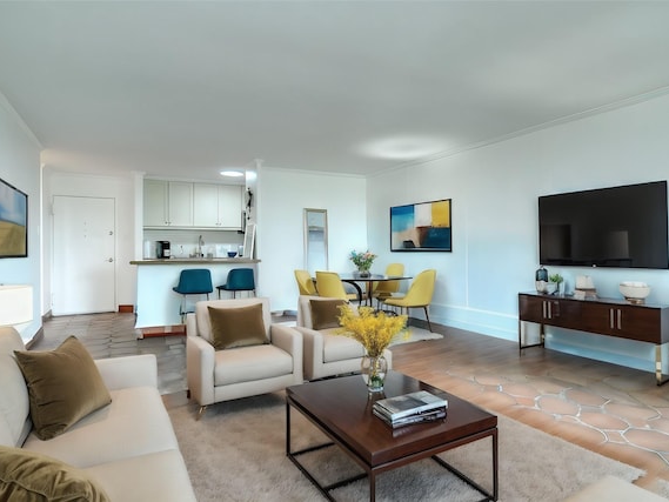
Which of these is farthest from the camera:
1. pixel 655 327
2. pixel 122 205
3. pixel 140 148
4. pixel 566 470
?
pixel 122 205

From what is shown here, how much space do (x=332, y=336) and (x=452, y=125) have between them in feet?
9.34

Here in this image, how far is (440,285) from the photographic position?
6.30m

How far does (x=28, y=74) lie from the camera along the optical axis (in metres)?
3.31

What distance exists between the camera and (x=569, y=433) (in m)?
2.65

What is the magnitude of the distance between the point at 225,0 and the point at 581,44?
2430 millimetres

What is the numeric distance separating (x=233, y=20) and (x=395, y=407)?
96.6 inches

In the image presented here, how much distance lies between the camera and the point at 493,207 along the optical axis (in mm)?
5461

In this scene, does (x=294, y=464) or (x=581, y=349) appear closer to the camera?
(x=294, y=464)

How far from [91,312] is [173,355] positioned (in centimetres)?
409

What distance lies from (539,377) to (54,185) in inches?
321

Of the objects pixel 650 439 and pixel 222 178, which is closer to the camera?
pixel 650 439

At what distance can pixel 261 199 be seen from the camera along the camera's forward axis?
684cm

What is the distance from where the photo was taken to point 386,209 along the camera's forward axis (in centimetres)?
748

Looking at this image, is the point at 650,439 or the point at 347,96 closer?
the point at 650,439

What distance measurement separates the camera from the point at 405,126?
4748mm

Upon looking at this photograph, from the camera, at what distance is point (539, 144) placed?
16.0ft

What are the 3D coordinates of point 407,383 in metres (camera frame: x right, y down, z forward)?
(0.44, 0.81, 2.47)

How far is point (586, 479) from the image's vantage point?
6.92ft

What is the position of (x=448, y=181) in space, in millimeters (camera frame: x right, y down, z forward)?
(1728, -1051, 6156)

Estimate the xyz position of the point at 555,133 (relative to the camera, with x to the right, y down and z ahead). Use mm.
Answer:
(2546, -1355, 4673)

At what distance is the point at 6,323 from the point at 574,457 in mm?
3387

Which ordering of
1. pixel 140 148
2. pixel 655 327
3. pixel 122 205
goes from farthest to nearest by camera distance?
pixel 122 205
pixel 140 148
pixel 655 327
